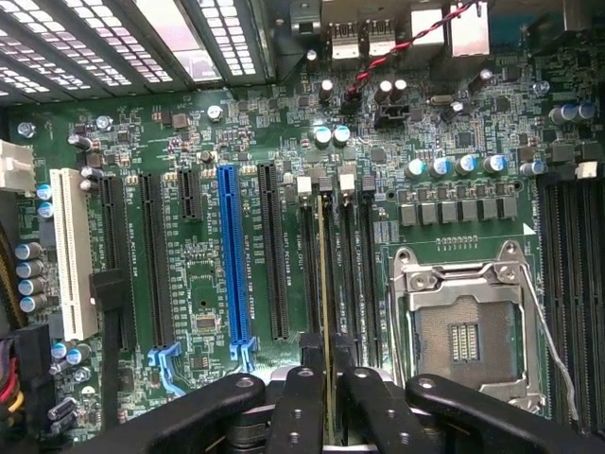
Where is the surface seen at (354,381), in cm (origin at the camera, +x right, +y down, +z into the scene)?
(1.5, 4.2, 10.5)

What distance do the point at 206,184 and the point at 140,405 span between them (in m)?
0.124

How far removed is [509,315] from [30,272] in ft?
0.823

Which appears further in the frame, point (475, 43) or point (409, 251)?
point (409, 251)

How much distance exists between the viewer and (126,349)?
190mm

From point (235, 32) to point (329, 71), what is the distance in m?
0.065

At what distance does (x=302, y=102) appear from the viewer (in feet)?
0.640

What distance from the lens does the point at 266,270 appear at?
0.644 ft

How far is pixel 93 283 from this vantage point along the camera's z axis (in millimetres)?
170

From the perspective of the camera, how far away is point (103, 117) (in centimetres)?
19.5

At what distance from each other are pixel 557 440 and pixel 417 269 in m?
0.121

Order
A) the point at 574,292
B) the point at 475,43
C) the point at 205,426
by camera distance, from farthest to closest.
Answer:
the point at 574,292, the point at 475,43, the point at 205,426

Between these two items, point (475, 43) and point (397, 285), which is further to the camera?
point (397, 285)

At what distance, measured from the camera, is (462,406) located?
0.089 metres

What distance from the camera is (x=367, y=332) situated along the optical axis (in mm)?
195

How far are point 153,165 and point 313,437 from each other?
0.541ft

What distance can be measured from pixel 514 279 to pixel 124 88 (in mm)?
223

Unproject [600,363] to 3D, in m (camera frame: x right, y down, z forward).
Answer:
(0.158, 0.070, 0.194)

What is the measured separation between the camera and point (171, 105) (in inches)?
7.72

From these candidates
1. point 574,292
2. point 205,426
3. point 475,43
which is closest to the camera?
point 205,426

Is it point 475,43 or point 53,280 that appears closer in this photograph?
point 475,43

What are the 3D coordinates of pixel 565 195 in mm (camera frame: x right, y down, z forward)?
(136, -19, 190)

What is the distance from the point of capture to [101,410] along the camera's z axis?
193 mm
